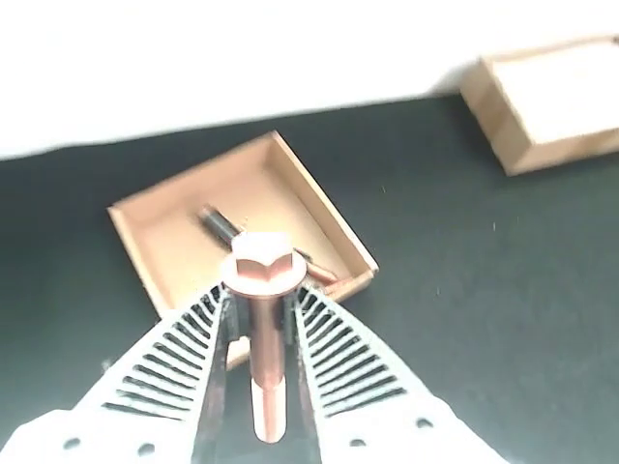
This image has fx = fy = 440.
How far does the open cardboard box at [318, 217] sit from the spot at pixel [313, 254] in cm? 4.1 cm.
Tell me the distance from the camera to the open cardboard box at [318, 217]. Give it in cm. 43.9 cm.
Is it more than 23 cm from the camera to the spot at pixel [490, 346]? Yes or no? Yes.
